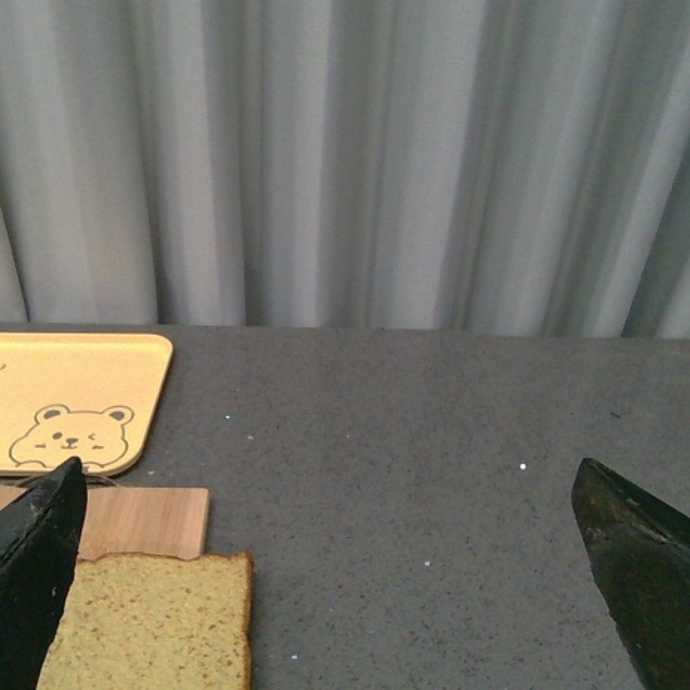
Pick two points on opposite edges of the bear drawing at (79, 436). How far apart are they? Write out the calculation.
Real size ~ 9.4 cm
Edges: (23, 436), (124, 436)
Apparent size = 124 - 23 = 101 px
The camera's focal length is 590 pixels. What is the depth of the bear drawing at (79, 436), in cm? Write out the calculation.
Depth = focal length * real size / apparent size = 590 * 9.4 / 101 = 54.9 cm
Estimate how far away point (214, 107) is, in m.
0.609
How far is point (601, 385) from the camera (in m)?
0.622
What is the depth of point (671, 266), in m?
0.688
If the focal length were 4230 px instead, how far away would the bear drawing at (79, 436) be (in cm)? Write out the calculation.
Depth = focal length * real size / apparent size = 4230 * 9.4 / 101 = 393.7 cm
